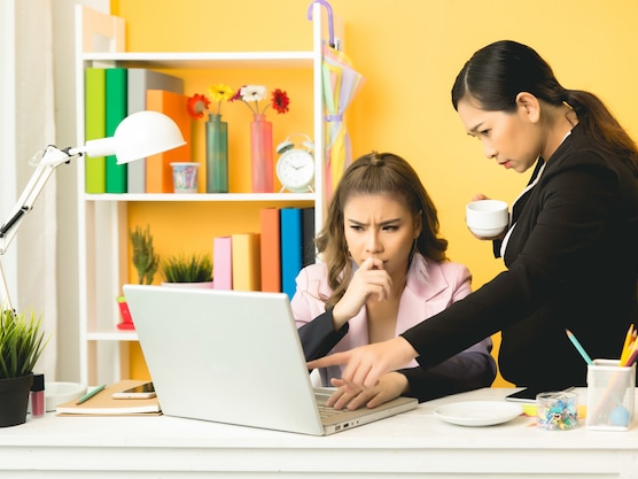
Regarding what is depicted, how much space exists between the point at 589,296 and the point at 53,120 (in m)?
2.04

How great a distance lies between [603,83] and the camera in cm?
318

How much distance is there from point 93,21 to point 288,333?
6.48 feet

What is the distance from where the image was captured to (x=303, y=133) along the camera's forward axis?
3289 mm

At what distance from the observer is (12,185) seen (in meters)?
2.84

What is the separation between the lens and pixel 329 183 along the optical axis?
3.02 metres

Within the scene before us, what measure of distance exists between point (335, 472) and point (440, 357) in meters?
0.24

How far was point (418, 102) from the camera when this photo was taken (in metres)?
3.27

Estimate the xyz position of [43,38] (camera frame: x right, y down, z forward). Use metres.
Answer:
(-0.89, -0.65, 3.15)

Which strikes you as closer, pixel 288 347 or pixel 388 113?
pixel 288 347

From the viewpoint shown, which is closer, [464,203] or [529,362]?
[529,362]

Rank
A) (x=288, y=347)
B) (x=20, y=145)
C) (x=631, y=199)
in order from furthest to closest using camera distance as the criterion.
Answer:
(x=20, y=145) > (x=631, y=199) > (x=288, y=347)

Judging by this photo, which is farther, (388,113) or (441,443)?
(388,113)

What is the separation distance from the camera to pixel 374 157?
92.2 inches

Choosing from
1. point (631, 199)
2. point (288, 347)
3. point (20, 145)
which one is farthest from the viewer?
point (20, 145)

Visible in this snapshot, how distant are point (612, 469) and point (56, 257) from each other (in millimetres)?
2321

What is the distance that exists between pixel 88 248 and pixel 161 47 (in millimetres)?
752

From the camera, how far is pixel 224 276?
307cm

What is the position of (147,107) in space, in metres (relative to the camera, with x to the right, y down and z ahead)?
(-0.54, -0.42, 3.09)

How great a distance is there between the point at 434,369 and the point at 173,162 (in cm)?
153

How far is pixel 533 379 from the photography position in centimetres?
189

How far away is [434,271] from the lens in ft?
7.43

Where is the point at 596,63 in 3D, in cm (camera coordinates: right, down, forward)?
(90, -57, 319)
